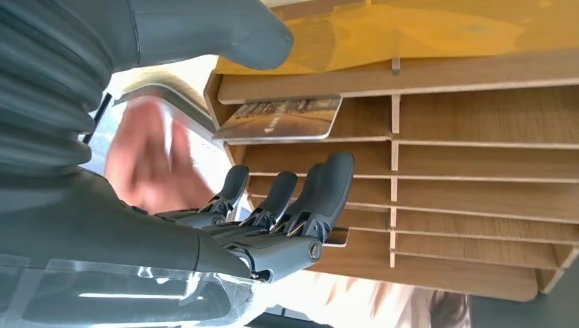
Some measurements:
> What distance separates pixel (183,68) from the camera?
roughly 245 millimetres
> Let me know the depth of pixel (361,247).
roughly 230 millimetres
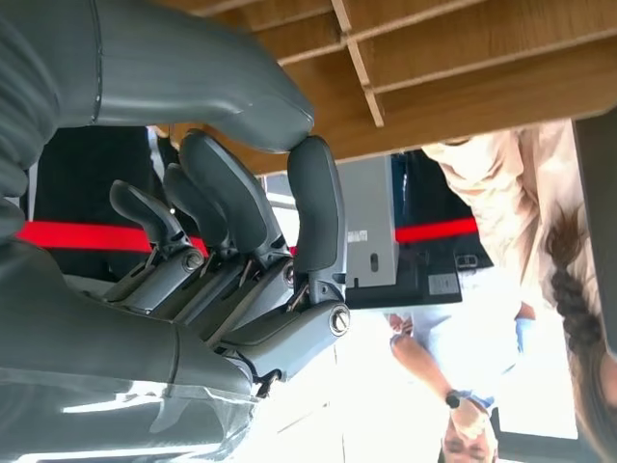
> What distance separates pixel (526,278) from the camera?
roughly 747 millimetres
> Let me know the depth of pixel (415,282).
roughly 1062 millimetres
